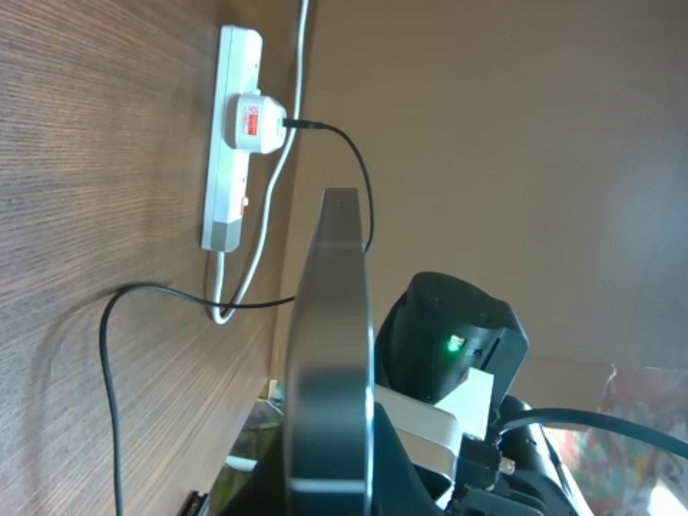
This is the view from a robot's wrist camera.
<question>Can you measure point (258, 22) to point (162, 32)? Use centimeters. Digits only.</question>
<answer>22</answer>
<question>Could you figure out which of point (68, 205) and point (214, 294) is farther away?</question>
<answer>point (214, 294)</answer>
<question>Point (258, 22) or point (588, 482), farther from camera?</question>
<answer>point (588, 482)</answer>
<question>Tell me the distance between the camera and point (75, 430). Use centimeters. Digits only.</question>
<answer>28</answer>
<question>Depth estimate for point (162, 32), please. Use centimeters. Digits only.</question>
<answer>30</answer>
<question>Distance between point (75, 430) and point (479, 308) please
Use centimeters. Digits only.</question>
<answer>26</answer>
